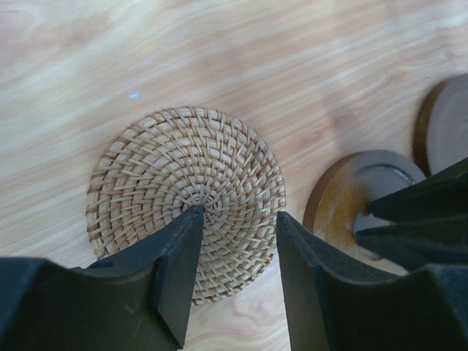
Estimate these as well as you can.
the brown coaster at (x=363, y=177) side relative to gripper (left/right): right
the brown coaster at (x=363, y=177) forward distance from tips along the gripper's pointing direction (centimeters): 4
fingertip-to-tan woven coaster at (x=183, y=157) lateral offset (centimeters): 3 to the left
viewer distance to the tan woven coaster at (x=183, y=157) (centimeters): 15
